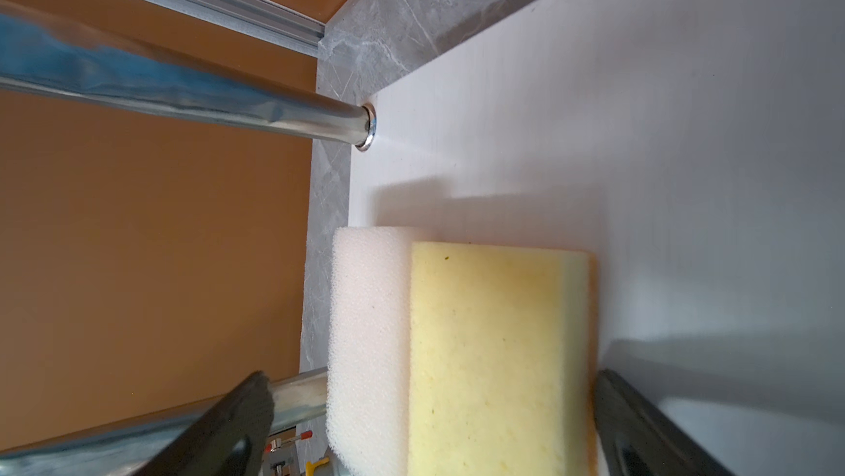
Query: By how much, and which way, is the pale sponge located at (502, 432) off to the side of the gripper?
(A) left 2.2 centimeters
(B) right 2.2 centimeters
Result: B
